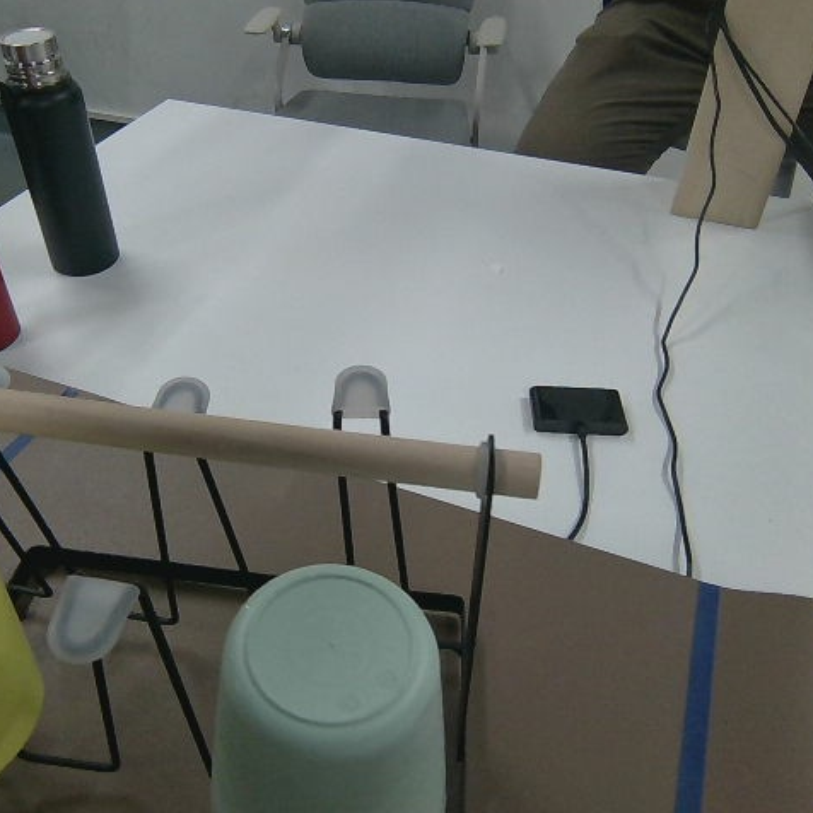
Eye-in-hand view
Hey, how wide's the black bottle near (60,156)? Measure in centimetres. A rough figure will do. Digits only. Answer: 7
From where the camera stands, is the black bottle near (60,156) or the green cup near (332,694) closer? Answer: green cup
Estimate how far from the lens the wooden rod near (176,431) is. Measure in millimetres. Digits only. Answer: 242
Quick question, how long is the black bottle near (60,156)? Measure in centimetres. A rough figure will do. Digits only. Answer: 23
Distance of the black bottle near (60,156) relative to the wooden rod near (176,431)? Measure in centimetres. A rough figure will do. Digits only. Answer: 59
